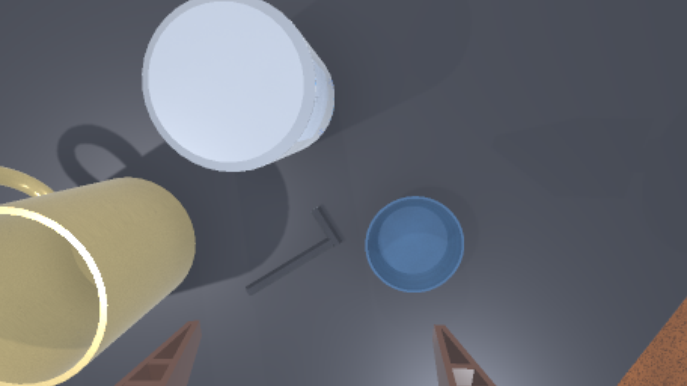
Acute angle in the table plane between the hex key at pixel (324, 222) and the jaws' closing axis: 33°
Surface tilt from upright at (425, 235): 90°
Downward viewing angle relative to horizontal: 82°
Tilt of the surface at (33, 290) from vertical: 0°
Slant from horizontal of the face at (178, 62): 0°
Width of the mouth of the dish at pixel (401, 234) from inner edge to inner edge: 6 cm
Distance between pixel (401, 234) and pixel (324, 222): 5 cm
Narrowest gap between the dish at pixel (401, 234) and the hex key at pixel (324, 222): 2 cm
